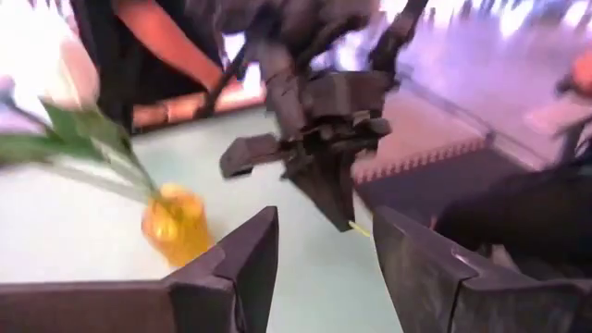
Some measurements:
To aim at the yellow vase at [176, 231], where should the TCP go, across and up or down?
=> Left by 0.151 meters and down by 0.128 meters.
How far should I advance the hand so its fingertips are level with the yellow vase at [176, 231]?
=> 0.200 meters.
